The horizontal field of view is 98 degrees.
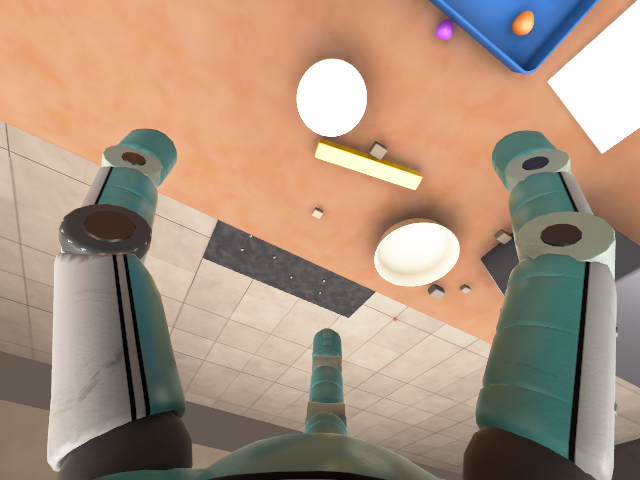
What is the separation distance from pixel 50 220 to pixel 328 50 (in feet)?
5.852

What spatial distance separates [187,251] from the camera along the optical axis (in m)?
1.502

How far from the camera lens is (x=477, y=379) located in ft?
7.086

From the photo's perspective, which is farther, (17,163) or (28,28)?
(17,163)

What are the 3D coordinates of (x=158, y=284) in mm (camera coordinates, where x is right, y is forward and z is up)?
(-970, 1668, -267)

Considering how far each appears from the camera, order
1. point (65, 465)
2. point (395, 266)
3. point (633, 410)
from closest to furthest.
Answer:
point (65, 465), point (395, 266), point (633, 410)

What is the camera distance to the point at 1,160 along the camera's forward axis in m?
1.231

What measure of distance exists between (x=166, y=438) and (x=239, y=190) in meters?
0.380

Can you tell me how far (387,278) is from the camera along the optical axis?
1.419 ft

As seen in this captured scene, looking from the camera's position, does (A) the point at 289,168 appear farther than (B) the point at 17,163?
No

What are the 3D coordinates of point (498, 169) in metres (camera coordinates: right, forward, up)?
(0.066, 0.103, 0.026)

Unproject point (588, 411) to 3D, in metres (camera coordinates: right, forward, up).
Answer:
(0.041, 0.042, -0.026)

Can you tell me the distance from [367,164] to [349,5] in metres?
0.158

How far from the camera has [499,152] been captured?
103mm

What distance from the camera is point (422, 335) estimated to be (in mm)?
1857

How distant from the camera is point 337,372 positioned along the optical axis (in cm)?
15.1

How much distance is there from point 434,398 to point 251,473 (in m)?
2.872

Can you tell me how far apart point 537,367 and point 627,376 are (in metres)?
0.549

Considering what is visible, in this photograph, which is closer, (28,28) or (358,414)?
(28,28)

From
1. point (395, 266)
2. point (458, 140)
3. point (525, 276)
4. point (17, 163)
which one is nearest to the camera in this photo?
point (525, 276)

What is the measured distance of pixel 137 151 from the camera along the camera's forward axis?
0.309ft

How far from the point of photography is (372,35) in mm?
287

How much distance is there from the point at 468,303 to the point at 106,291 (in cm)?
57.4
